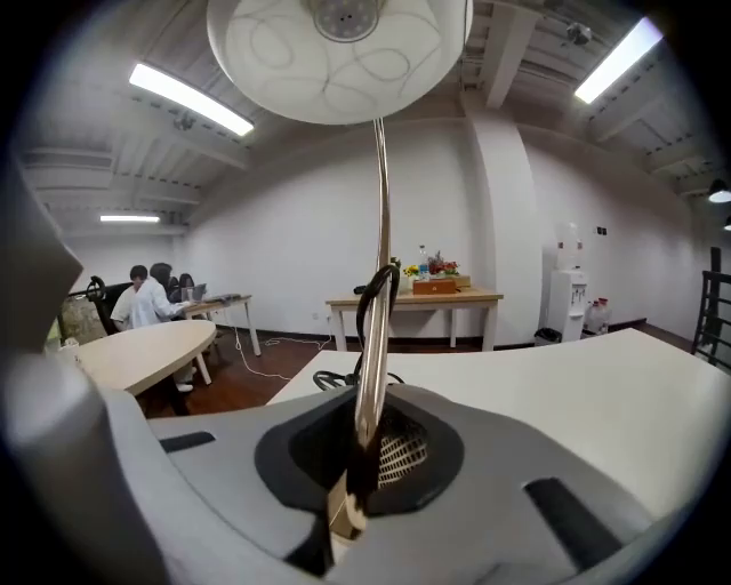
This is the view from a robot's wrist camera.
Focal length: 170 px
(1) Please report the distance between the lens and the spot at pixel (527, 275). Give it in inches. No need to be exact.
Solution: I'd estimate 54in.
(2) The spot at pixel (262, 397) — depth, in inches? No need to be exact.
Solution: The depth is 48in.
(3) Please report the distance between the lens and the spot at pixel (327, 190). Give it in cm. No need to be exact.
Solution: Roughly 194cm.
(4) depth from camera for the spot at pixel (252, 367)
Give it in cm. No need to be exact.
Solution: That's 169cm.
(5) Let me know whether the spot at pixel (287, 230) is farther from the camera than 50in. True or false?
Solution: true
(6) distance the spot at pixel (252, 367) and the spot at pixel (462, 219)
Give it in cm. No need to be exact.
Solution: They're about 287cm apart.
